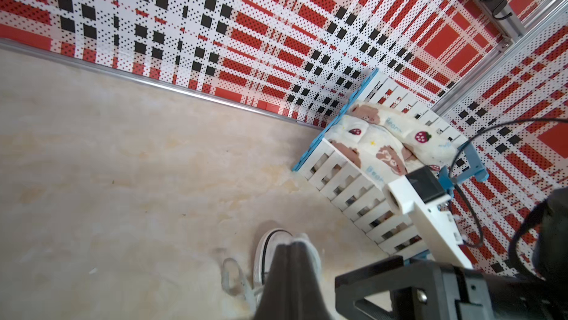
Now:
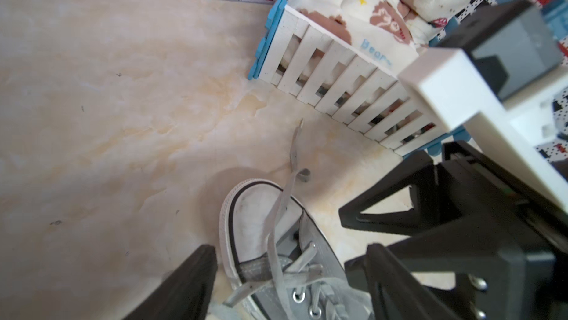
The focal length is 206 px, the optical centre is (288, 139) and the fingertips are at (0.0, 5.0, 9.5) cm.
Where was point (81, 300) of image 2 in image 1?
[182, 258]
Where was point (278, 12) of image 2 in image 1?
[318, 140]
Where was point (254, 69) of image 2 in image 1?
[296, 166]
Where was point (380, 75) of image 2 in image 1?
[376, 190]
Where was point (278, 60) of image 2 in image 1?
[312, 164]
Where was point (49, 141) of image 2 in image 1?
[191, 174]
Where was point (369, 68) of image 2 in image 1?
[369, 184]
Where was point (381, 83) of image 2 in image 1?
[377, 196]
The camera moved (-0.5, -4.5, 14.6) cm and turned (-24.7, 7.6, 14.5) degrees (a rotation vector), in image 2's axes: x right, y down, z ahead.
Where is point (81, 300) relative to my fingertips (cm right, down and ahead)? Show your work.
In image 1: (182, 258)
Lens distortion: small
Without the rotation = (182, 258) rotated by (24.7, -7.6, -14.5) degrees = (186, 185)
Shift in y = 185 - 300 = -115 px
Pixels from centre = 185 - 139 = 46 px
Depth = (focal length * move down - pixels from centre * move ahead) / shift = (206 * (-4.5) - 46 * 14.6) / (-115) = (-927 - 671.6) / (-115) = -1598.6 / (-115) = 13.9 cm
Right of the camera ≈ -14.1 cm
Down from the camera ≈ 10.2 cm
Offset = (right, down, depth) - fingertips = (-14.1, 10.2, 13.9) - (0.0, 5.0, 9.5) = (-14.1, 5.2, 4.4) cm
Is that point where the fingertips would close? no
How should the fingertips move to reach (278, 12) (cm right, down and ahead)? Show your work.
In image 1: (318, 140)
Lens distortion: small, but non-square pixels can throw off triangulation
Estimated depth ≈ 22.1 cm
Right of the camera ≈ -1.1 cm
Down from the camera ≈ -12.8 cm
Offset = (right, down, depth) - fingertips = (-1.1, -12.8, 22.1) - (0.0, 5.0, 9.5) = (-1.1, -17.8, 12.6) cm
Is that point where the fingertips would close? no
